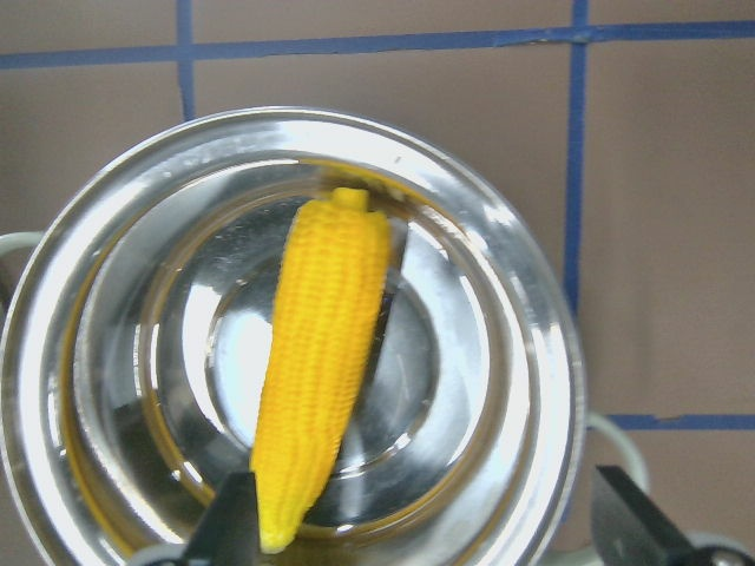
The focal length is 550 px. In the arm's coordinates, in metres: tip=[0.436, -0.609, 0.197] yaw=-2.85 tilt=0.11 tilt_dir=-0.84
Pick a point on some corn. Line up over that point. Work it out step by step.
Corn: pixel (334, 268)
Going straight down, the gripper lands at: (416, 382)
Offset right in the image ≈ -0.039 m
Offset up in the image ≈ 0.066 m
Image right, in the arm's axes = (cos(yaw), sin(yaw)) = (cos(-2.85), sin(-2.85)) = (-0.958, -0.287)
Image up, in the arm's axes = (-sin(yaw), cos(yaw)) = (0.287, -0.958)
Move = offset right × image right + offset up × image up = -0.039 × (-0.958, -0.287) + 0.066 × (0.287, -0.958) = (0.056, -0.052) m
Target = tip + move = (0.436, -0.609) + (0.056, -0.052) = (0.492, -0.661) m
Distance to move = √(0.056² + (-0.052)²) = 0.076 m
Lined up before the move (within 0.02 m)? 0.076 ≥ 0.02, so no
